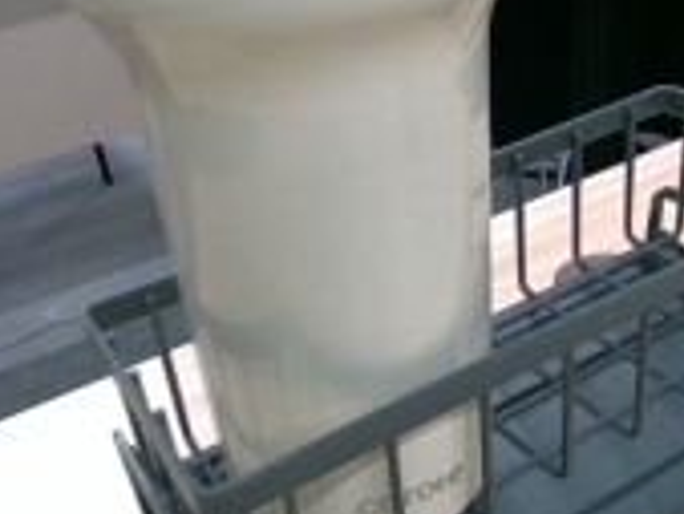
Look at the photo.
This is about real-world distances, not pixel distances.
Determine the distance from the spot at pixel (592,321) to the spot at pixel (333,366).
Answer: Approx. 3 inches.
What's the distance to the spot at pixel (503,455) from the camera position?
Answer: Approx. 11 inches.
Is the distance from the camera to the spot at pixel (269,115) greater than the distance to the spot at pixel (592,321)? Return a boolean.
Answer: False
What's the distance to the spot at pixel (54,6) from the camera position?
Answer: Approx. 55 inches.
Straight-line distance, the spot at pixel (503,455) to the spot at pixel (54,6)?
Answer: Approx. 52 inches.
What is the depth value of the spot at pixel (467,443)?
Answer: Approx. 9 inches.
Estimate how far from the lens the spot at pixel (613,87) is.
Answer: Approx. 60 inches.
